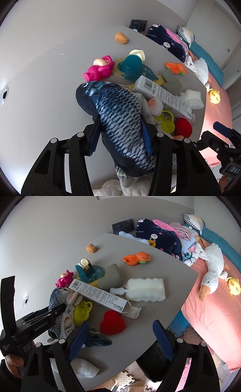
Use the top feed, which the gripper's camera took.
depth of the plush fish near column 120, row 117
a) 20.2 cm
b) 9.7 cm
b
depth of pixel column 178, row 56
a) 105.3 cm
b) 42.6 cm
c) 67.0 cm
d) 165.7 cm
b
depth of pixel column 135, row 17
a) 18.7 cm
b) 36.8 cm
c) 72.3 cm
b
